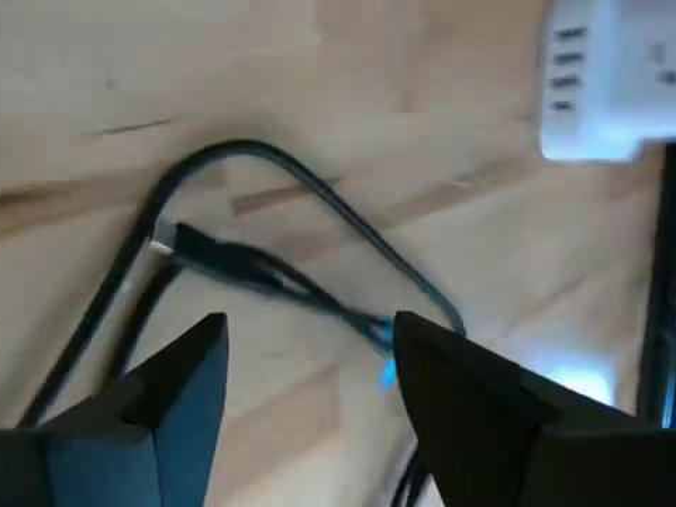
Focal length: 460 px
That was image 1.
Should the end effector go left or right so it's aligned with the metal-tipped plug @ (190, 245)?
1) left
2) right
1) left
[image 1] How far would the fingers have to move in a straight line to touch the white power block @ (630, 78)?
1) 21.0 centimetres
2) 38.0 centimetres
1) 21.0 centimetres
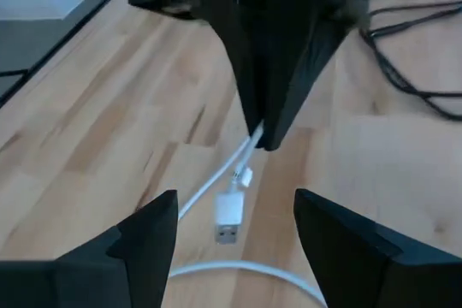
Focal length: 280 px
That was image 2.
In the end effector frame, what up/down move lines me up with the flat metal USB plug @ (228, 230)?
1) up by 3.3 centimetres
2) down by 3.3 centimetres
2) down by 3.3 centimetres
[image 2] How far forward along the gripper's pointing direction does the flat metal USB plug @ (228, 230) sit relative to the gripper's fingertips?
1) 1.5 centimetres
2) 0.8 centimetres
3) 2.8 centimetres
3) 2.8 centimetres
